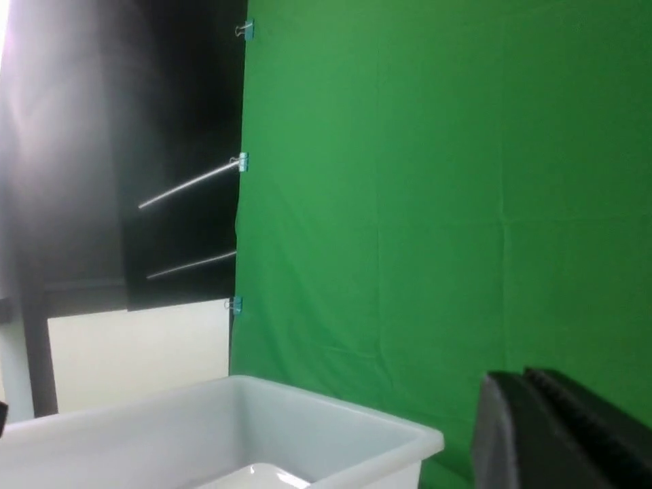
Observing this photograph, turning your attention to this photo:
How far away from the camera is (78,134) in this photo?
1175 mm

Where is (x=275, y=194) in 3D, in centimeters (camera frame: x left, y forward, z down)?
(8.2, 100.1, -8.1)

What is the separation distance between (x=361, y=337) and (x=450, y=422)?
0.17 metres

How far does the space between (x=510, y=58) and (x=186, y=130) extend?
2.608 ft

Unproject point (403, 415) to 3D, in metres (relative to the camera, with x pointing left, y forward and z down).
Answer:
(-0.106, 0.845, 0.235)

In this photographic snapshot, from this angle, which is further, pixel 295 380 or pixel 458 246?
pixel 295 380

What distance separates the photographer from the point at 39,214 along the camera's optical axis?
113.2 cm

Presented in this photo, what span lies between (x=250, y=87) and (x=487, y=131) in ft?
1.46

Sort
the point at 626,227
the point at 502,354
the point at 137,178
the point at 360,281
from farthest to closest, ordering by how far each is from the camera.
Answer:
the point at 137,178
the point at 360,281
the point at 502,354
the point at 626,227

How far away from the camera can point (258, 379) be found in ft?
3.27

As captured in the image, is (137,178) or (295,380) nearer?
(295,380)

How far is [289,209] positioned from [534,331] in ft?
1.39

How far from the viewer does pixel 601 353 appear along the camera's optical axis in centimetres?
67.4

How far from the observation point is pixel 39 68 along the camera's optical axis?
1111 mm

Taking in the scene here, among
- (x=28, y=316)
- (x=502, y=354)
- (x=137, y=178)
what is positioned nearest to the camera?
(x=502, y=354)

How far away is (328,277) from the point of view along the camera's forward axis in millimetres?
930

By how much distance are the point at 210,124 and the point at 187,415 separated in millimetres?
697

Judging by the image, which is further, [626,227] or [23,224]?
[23,224]

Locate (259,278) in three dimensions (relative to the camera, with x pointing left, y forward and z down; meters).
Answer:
(0.113, 1.033, 0.057)

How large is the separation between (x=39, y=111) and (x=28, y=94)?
0.116ft

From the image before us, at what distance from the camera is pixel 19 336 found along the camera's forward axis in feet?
3.64

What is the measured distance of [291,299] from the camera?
0.98 metres

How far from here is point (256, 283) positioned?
1036 mm
